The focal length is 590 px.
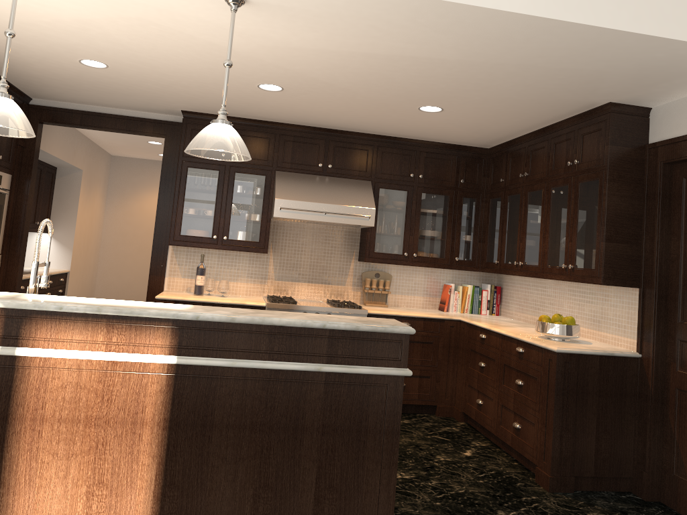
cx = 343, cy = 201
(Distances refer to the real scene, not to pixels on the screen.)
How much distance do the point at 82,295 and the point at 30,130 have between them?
608cm

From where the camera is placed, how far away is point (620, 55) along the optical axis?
3205mm

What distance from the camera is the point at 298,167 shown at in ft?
18.6

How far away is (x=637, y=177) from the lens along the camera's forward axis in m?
4.08

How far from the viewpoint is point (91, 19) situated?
3356 mm

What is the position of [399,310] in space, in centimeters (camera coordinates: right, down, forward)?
(54, 104, 570)

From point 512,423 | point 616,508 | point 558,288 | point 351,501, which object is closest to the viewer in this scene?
point 351,501

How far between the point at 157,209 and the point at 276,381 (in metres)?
3.55

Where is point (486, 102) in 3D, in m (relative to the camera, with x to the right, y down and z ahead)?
(1.05, -0.73, 4.34)

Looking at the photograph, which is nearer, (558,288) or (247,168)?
(558,288)

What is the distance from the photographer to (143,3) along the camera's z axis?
3.07 metres

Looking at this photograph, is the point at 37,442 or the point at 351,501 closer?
the point at 37,442

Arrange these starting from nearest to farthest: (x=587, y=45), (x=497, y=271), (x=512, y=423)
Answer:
1. (x=587, y=45)
2. (x=512, y=423)
3. (x=497, y=271)

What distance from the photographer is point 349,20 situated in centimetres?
305

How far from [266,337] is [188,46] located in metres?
2.02

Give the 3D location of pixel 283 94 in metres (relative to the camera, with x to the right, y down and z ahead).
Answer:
(-0.47, -0.84, 4.61)

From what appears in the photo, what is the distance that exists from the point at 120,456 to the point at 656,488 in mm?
3311

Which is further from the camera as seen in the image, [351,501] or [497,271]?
[497,271]

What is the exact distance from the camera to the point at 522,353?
4.33 meters

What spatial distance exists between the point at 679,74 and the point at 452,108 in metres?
1.62

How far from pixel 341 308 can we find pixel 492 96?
228 cm

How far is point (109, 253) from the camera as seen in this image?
29.3 ft

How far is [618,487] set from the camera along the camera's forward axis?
3897 millimetres
